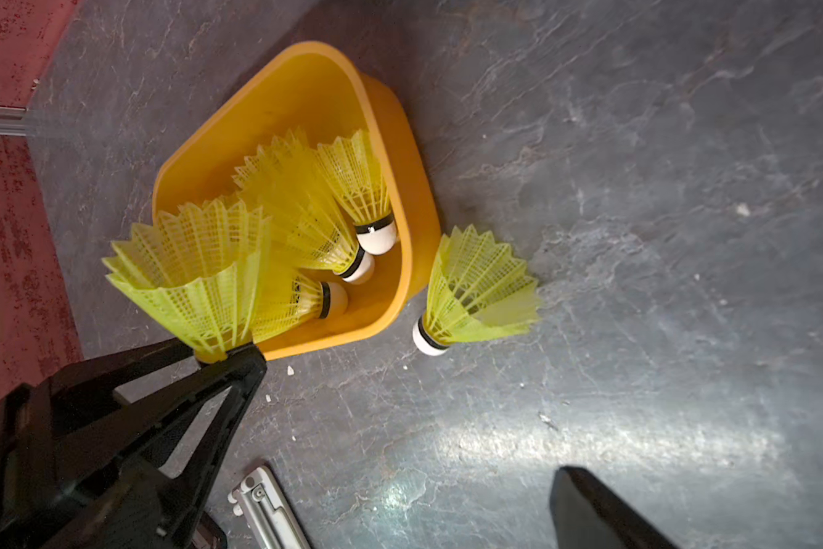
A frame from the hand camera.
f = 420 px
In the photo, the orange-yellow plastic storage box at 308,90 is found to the left of the gripper.
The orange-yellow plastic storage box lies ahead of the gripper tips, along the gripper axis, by 23.4 centimeters.
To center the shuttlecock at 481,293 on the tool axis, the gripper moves 6.7 centimeters to the right and 2.6 centimeters down.
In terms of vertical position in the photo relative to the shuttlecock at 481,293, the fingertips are further down.
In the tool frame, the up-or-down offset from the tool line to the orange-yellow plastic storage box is 5.7 centimeters up.
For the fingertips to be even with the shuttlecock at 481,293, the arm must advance 12.9 centimeters.
